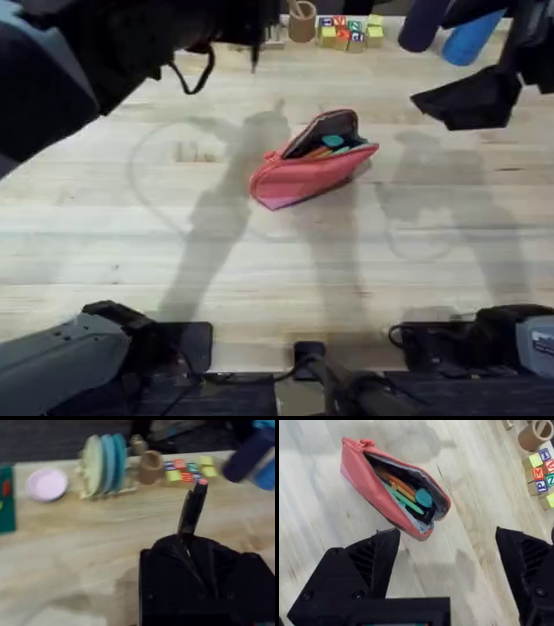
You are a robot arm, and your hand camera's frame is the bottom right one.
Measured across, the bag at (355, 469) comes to 0.10 metres.
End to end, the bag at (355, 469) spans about 0.22 metres.
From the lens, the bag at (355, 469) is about 0.36 metres away.
